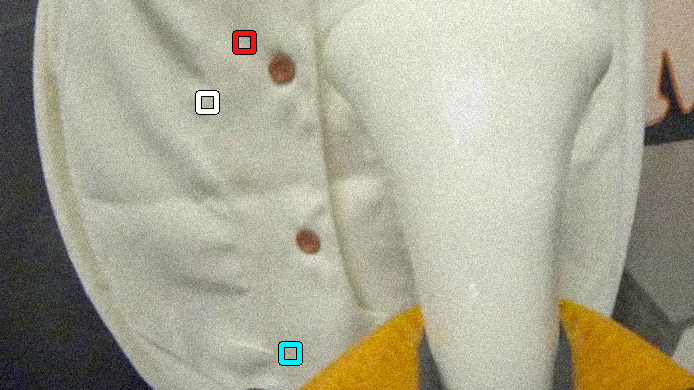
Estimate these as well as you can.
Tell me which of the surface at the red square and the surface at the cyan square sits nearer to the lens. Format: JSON {"value": "surface at the red square"}
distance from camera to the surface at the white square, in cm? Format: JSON {"value_cm": 21.9}
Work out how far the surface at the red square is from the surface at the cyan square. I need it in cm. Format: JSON {"value_cm": 21.0}
